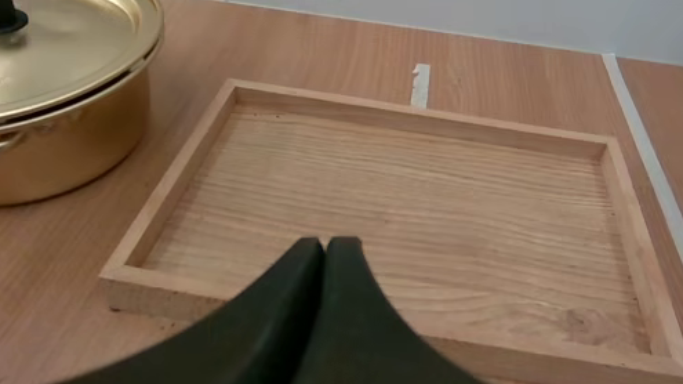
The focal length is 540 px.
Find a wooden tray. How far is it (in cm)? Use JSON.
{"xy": [414, 192], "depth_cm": 31.3}
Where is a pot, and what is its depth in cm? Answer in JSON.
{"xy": [26, 131], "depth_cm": 25.1}
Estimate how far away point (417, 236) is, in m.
0.29
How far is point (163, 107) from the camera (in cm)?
36.6
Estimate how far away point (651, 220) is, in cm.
32.4
